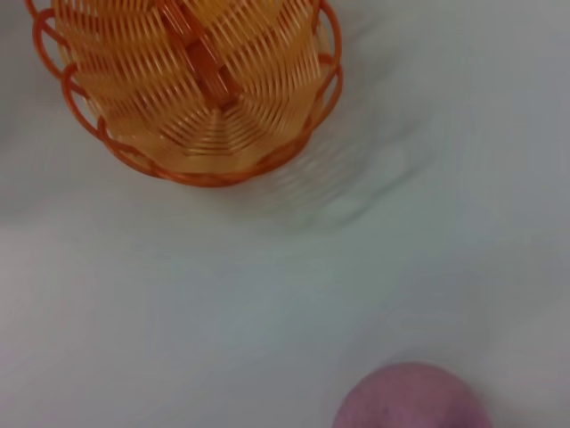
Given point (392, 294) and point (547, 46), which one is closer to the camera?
point (392, 294)

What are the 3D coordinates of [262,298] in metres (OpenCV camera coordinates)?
(-0.012, 0.037, 0.238)

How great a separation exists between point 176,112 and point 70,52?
0.174ft

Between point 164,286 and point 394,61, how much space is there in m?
0.156

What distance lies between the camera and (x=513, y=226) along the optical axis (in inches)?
9.38

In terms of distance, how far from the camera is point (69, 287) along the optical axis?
247 millimetres

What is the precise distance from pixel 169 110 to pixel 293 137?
0.072 m

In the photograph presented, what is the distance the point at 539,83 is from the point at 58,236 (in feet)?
0.784

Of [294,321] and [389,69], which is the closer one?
[294,321]

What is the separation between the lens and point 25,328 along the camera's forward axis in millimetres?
243

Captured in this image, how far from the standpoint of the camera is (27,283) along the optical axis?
24.9cm

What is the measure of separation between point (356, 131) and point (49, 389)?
179mm

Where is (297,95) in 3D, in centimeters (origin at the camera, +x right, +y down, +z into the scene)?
(0.3, -5.4, 24.3)

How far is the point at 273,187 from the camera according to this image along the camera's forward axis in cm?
25.4

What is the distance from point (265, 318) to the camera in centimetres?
23.5

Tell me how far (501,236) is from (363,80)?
0.099 m

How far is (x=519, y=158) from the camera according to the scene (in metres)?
0.248

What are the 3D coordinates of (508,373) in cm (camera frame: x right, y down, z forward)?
(8.8, 6.4, 22.0)

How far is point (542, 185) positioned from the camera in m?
0.243

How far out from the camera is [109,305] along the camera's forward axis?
24.3cm
